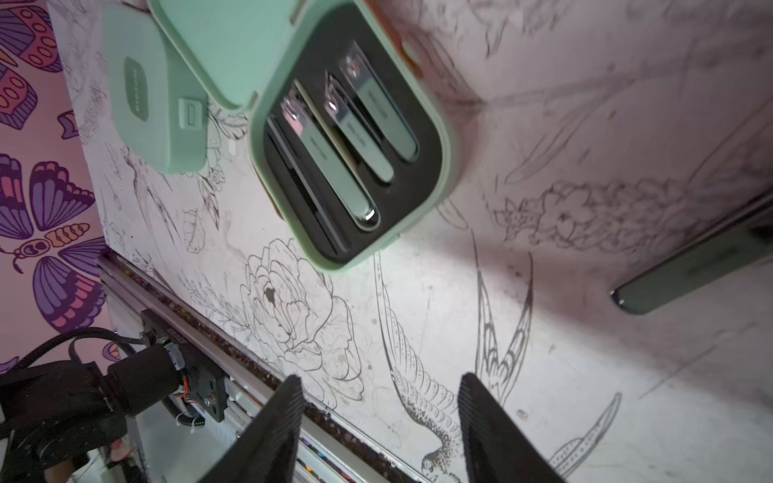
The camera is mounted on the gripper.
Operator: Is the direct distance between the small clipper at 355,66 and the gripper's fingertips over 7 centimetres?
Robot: Yes.
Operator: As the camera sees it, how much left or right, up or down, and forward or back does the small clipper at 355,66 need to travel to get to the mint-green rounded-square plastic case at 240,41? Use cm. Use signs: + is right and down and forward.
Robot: [-7.3, -3.6, +3.7]
